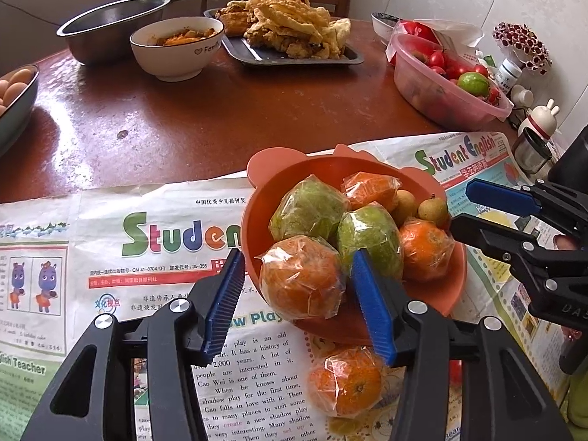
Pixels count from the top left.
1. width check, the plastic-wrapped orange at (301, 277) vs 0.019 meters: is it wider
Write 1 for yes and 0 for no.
1
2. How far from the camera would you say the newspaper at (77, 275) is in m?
0.123 meters.
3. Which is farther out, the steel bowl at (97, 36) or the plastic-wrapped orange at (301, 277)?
The steel bowl.
